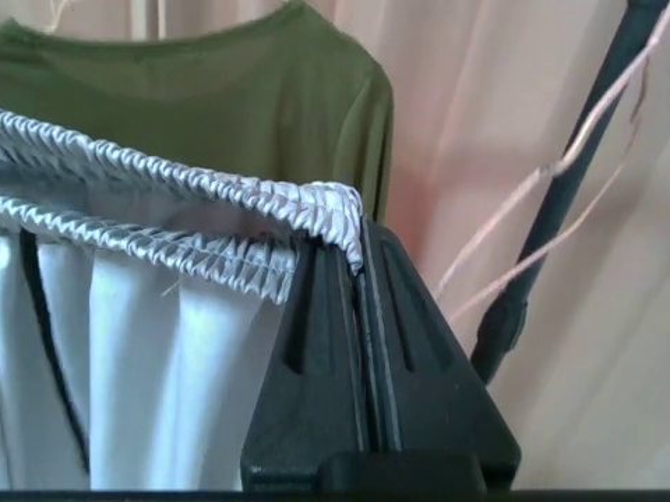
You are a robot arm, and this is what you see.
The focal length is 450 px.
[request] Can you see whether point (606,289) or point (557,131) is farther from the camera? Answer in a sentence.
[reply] Of point (606,289) and point (557,131), the more remote from the camera is point (606,289).
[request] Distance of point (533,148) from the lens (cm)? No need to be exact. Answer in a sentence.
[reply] In this image, the depth of point (533,148) is roughly 51 cm.
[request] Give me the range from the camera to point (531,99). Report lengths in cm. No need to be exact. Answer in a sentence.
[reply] The image puts point (531,99) at a depth of 48 cm.
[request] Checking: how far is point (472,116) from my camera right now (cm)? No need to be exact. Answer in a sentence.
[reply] By my estimate, point (472,116) is 51 cm from the camera.
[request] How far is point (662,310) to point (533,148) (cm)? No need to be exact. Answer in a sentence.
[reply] The Euclidean distance from point (662,310) to point (533,148) measures 27 cm.
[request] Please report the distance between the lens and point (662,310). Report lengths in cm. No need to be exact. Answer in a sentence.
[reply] The z-distance from the camera to point (662,310) is 57 cm.
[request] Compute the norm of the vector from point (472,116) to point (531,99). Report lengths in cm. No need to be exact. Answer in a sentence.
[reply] The distance separating point (472,116) and point (531,99) is roughly 6 cm.
